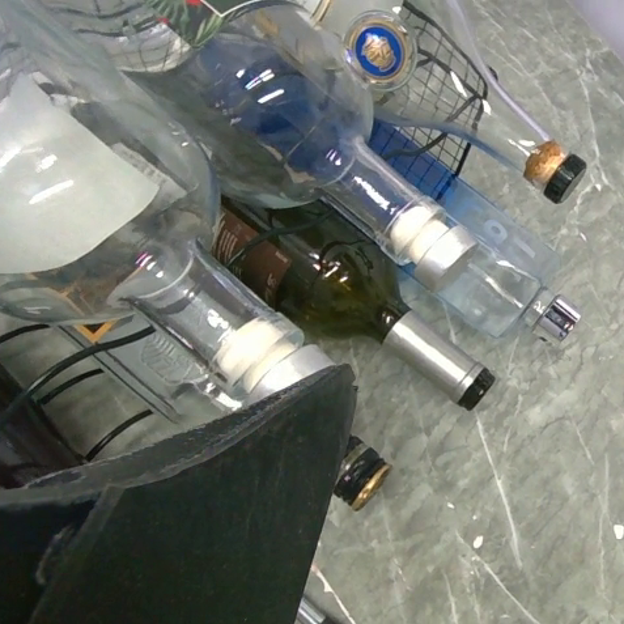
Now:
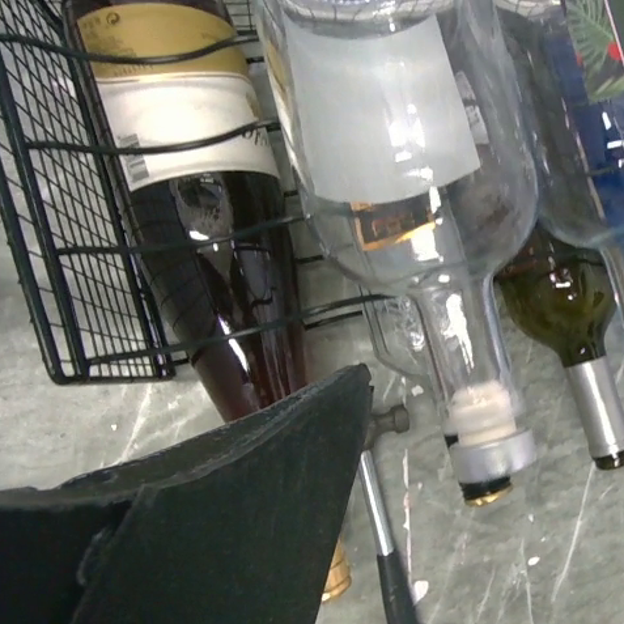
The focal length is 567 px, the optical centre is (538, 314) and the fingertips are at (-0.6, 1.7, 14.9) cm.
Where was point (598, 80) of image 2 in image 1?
[192, 28]
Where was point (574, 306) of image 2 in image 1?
[353, 283]
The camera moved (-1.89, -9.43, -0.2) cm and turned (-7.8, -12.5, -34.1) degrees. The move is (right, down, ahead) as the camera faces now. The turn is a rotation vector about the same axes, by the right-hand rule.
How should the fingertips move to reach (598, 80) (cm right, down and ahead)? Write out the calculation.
Same point in image 1: (192, 28)
Lens distortion: small
Without the rotation = (192, 28) rotated by (7.8, 12.5, 34.1) degrees = (551, -167)
Parallax in y = -167 - 80 = -247 px
Pixels from centre = -167 - 314 = -481 px
Depth = (focal length * move down - pixels from centre * move ahead) / parallax = (567 * (-9.43) - (-481) * (-0.2)) / (-247) = (-5346.81 - 96.2) / (-247) = -5443.01 / (-247) = 22.0 cm
Right of the camera = (x - centre x) * depth / focal length = (598 - 538) * 22.0 / 567 = 2.3 cm
Down from the camera = (y - centre y) * depth / focal length = (80 - 314) * 22.0 / 567 = -9.1 cm
Offset = (right, down, depth) - fingertips = (2.3, -9.1, 22.0) - (-0.6, 1.7, 14.9) = (2.9, -10.8, 7.1) cm
Would the fingertips close on that exact spot? no
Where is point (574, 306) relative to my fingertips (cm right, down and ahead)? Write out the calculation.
Same point in image 1: (353, 283)
Lens distortion: small
Without the rotation = (353, 283) rotated by (7.8, 12.5, 34.1) degrees = (543, 149)
Parallax in y = 149 - 306 = -157 px
Pixels from centre = 149 - 314 = -165 px
Depth = (focal length * move down - pixels from centre * move ahead) / parallax = (567 * (-9.43) - (-165) * (-0.2)) / (-157) = (-5346.81 - 33) / (-157) = -5379.81 / (-157) = 34.3 cm
Right of the camera = (x - centre x) * depth / focal length = (574 - 538) * 34.3 / 567 = 2.2 cm
Down from the camera = (y - centre y) * depth / focal length = (306 - 314) * 34.3 / 567 = -0.5 cm
Offset = (right, down, depth) - fingertips = (2.2, -0.5, 34.3) - (-0.6, 1.7, 14.9) = (2.8, -2.2, 19.4) cm
Would the fingertips close on that exact spot? no
